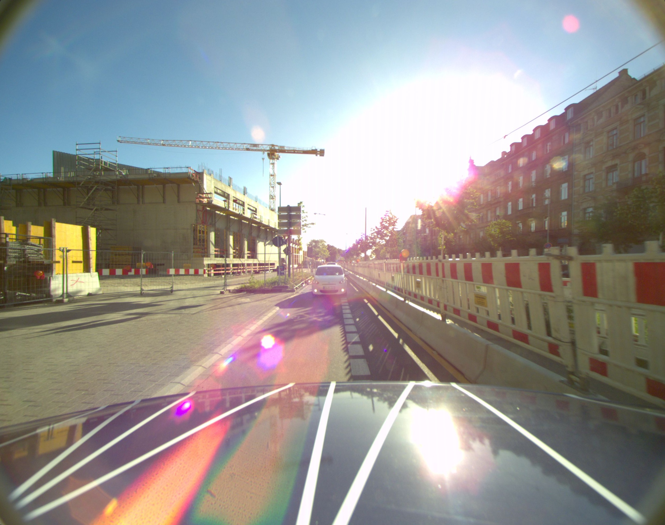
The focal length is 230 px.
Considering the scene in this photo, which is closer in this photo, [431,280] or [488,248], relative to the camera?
[431,280]

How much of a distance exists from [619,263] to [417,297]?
3308 cm

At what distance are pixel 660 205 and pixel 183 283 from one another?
26496 mm

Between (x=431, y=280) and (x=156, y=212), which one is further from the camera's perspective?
(x=156, y=212)

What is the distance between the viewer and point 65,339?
200 inches

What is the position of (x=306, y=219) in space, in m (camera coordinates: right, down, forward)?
(-2.94, -5.05, 25.61)

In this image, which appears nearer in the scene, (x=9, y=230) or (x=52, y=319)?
(x=52, y=319)

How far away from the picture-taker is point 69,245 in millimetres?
9505

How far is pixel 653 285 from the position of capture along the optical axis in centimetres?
996

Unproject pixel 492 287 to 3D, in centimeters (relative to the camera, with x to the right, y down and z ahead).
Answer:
(187, 26, 276)

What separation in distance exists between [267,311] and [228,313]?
124cm

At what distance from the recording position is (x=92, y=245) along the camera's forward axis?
1050 cm

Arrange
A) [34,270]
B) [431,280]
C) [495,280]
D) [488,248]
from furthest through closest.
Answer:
[488,248]
[34,270]
[431,280]
[495,280]

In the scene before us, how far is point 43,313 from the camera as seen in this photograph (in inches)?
290

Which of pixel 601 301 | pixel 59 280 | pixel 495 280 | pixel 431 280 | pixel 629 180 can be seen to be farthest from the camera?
pixel 629 180

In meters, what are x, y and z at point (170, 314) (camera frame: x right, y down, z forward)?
(-5.24, 1.57, 7.48)

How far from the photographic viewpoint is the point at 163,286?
15.3m

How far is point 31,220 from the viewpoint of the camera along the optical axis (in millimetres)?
27227

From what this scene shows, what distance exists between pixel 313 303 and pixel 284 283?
174 inches

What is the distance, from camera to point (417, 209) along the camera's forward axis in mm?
10443

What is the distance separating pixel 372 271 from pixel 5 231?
15.2 metres

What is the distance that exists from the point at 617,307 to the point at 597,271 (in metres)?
26.8

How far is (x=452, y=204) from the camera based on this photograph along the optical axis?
35.5 ft
